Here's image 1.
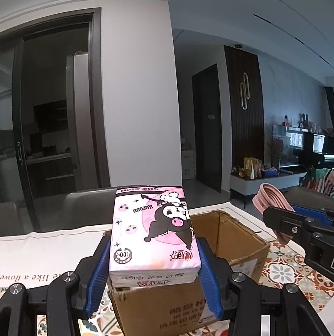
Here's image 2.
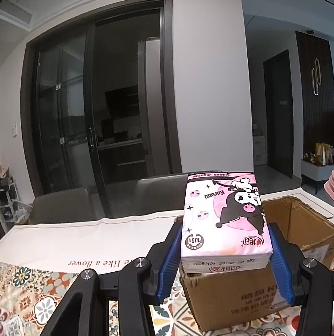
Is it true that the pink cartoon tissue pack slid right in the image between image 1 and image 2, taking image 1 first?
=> yes
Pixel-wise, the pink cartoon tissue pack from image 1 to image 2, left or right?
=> right
